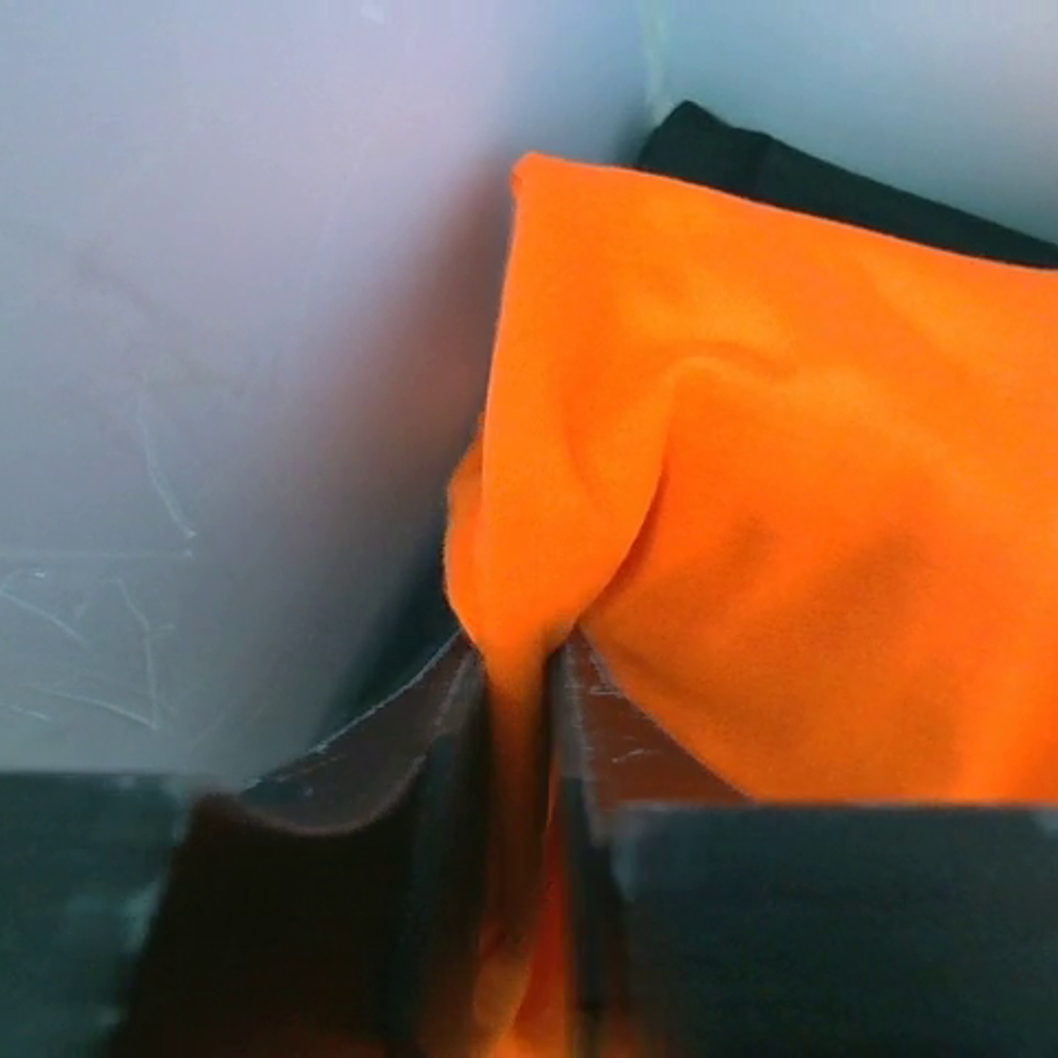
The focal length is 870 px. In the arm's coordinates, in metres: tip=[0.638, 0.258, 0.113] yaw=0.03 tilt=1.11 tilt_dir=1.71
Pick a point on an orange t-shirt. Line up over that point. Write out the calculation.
Orange t-shirt: at (854, 510)
Spot straight below the gripper: (526, 637)
Gap right in the picture ≈ 0.058 m
Gap up in the picture ≈ 0.026 m
Picture right, in the arm's axes = (cos(yaw), sin(yaw)) = (cos(0.03), sin(0.03)) = (1.000, 0.030)
Picture up, in the arm's axes = (-sin(yaw), cos(yaw)) = (-0.030, 1.000)
Move = gap right × picture right + gap up × picture up = 0.058 × (1.000, 0.030) + 0.026 × (-0.030, 1.000) = (0.057, 0.028) m
Goal = tip + move = (0.638, 0.258) + (0.057, 0.028) = (0.695, 0.286) m
Distance to move = √(0.057² + 0.028²) = 0.064 m
Already lined up (within 0.02 m)? 0.064 ≥ 0.02, so no
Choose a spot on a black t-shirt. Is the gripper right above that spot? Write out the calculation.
Black t-shirt: at (829, 188)
Spot straight below the gripper: (526, 637)
Gap right in the picture ≈ 0.059 m
Gap up in the picture ≈ 0.105 m
Picture right, in the arm's axes = (cos(yaw), sin(yaw)) = (cos(0.03), sin(0.03)) = (1.000, 0.030)
Picture up, in the arm's axes = (-sin(yaw), cos(yaw)) = (-0.030, 1.000)
Move = gap right × picture right + gap up × picture up = 0.059 × (1.000, 0.030) + 0.105 × (-0.030, 1.000) = (0.056, 0.107) m
Goal = tip + move = (0.638, 0.258) + (0.056, 0.107) = (0.694, 0.365) m
Distance to move = √(0.056² + 0.107²) = 0.121 m
Lined up (within 0.02 m)? 0.121 ≥ 0.02, so no
